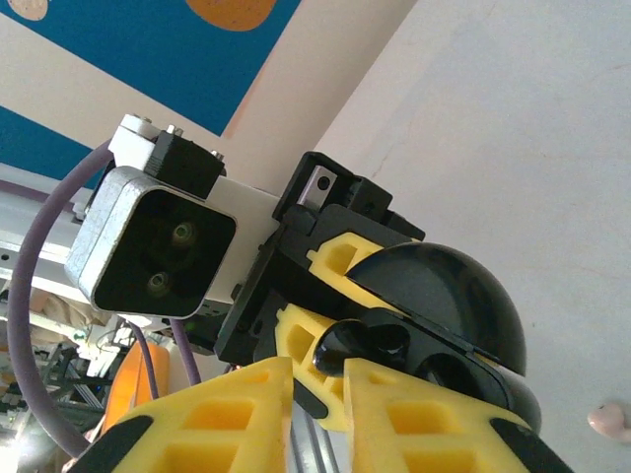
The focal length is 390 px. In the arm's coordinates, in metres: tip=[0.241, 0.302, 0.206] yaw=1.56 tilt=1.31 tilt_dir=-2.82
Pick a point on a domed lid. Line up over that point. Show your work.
Domed lid: at (444, 286)
Where the gripper would land: (328, 377)
Offset right in the picture ≈ 0.037 m
Offset up in the picture ≈ 0.008 m
Picture right, in the arm's axes = (cos(yaw), sin(yaw)) = (cos(1.56), sin(1.56)) = (0.011, 1.000)
Picture up, in the arm's axes = (-sin(yaw), cos(yaw)) = (-1.000, 0.011)
Move = offset right × picture right + offset up × picture up = 0.037 × (0.011, 1.000) + 0.008 × (-1.000, 0.011) = (-0.008, 0.037) m
New position = tip + move = (0.241, 0.302) + (-0.008, 0.037) = (0.233, 0.339) m
Distance to move = √((-0.008)² + 0.037²) = 0.038 m
Lined up before the move (within 0.02 m)? 0.038 ≥ 0.02, so no
